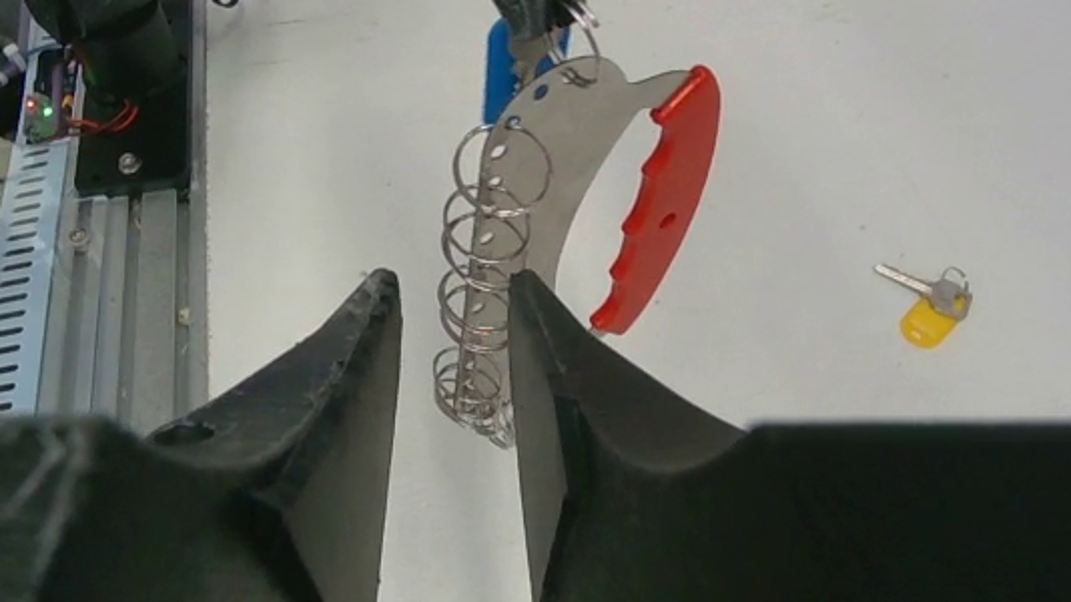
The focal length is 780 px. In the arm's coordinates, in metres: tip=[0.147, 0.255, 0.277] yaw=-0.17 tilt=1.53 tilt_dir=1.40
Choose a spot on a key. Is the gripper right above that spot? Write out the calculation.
Key: at (947, 293)
Going straight down, the gripper lands at: (453, 579)
Error right in the picture: about 0.283 m
Error up in the picture: about 0.150 m
Picture right, in the arm's axes = (cos(yaw), sin(yaw)) = (cos(-0.17), sin(-0.17)) = (0.986, -0.169)
Picture up, in the arm's axes = (-sin(yaw), cos(yaw)) = (0.169, 0.986)
Move = error right * picture right + error up * picture up = 0.283 * (0.986, -0.169) + 0.150 * (0.169, 0.986) = (0.304, 0.100) m
Goal = tip + move = (0.147, 0.255) + (0.304, 0.100) = (0.451, 0.355) m
Distance to move = sqrt(0.304^2 + 0.100^2) = 0.320 m
Lined up (within 0.02 m)? 0.320 >= 0.02, so no
